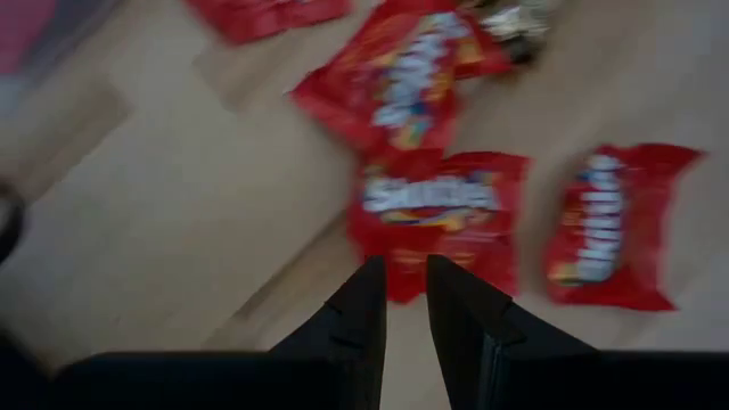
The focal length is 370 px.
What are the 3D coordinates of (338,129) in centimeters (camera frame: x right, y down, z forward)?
(-1.1, -3.2, 14.9)

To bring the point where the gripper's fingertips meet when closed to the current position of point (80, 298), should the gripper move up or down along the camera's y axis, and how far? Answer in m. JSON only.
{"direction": "down", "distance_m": 0.020}

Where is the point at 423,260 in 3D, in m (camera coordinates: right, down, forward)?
(0.022, 0.020, 0.145)

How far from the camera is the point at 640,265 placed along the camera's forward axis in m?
0.16

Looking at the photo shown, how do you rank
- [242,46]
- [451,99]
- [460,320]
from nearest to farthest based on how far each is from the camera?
1. [460,320]
2. [451,99]
3. [242,46]

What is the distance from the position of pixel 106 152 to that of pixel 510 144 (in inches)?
7.03

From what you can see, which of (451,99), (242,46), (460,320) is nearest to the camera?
(460,320)

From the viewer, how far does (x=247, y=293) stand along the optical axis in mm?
161

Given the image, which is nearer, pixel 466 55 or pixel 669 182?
pixel 466 55

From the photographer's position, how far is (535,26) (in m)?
0.15

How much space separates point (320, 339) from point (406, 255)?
8.7cm

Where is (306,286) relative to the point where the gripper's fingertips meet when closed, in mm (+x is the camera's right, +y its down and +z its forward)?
(-37, 15, 53)

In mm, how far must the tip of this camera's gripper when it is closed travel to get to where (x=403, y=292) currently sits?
38

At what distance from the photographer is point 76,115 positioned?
156 millimetres

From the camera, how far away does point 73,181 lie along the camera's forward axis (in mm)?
155

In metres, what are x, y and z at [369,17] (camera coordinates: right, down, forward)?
(0.001, -0.081, 0.155)

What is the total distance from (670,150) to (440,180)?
10.5cm

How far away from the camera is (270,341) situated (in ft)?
0.53

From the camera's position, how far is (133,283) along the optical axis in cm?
15.7

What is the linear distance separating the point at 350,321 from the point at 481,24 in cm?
13.2

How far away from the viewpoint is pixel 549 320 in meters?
0.17

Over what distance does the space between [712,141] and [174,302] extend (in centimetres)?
26.2

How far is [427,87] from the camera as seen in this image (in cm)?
13.4

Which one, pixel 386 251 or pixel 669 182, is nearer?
pixel 386 251

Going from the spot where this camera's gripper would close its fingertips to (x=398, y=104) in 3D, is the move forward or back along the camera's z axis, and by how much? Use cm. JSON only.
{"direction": "forward", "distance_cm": 2.8}

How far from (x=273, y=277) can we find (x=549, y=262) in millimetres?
118
